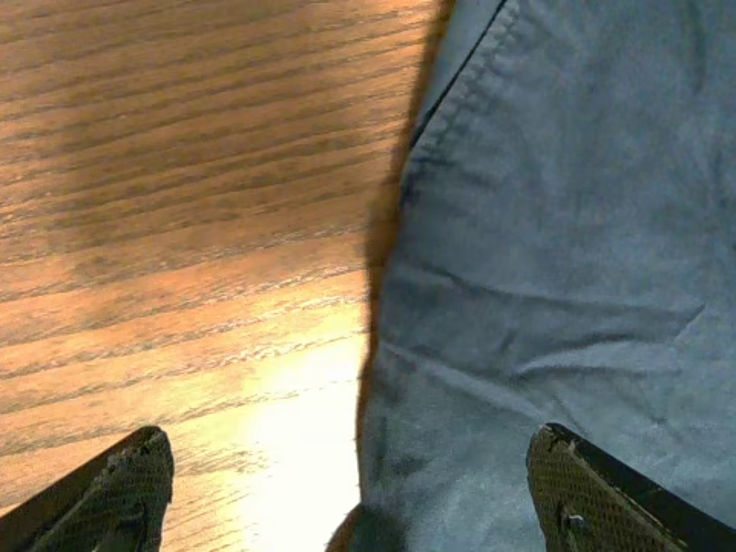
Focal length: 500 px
Need depth of point x=365, y=522 from the camera. A rough figure will do.

That's 167 mm.

So how far away from us is point x=629, y=229 in this picture? A rough figure will do.

I'd estimate 180 mm.

In this image, which is closer: point x=629, y=508 or point x=508, y=327?

Closer: point x=629, y=508

